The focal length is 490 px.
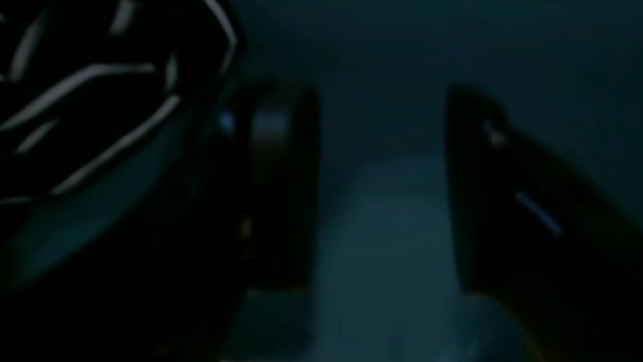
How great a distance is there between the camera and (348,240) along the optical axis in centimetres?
20.6

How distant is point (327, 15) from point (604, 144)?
0.130 meters

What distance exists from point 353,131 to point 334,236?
0.044m

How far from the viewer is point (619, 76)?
0.194m

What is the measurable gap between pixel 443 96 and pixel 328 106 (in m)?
0.049

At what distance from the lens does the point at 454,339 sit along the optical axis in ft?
0.647

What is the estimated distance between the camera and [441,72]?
0.668ft

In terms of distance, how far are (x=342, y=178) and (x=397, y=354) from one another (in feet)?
0.241

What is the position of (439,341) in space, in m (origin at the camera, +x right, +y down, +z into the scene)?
(0.048, 0.064, 0.198)

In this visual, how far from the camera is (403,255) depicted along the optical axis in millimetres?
201

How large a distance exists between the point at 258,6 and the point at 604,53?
0.151 metres

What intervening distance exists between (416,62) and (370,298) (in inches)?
3.94

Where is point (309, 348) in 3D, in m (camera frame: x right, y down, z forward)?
(-0.004, 0.066, 0.206)

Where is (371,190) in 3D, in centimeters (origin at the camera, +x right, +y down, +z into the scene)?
(2.1, 0.4, 20.5)

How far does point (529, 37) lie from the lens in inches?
7.86

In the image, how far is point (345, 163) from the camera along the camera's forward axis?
20.7 centimetres

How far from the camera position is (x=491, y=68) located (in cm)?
20.1

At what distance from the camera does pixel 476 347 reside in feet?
0.642
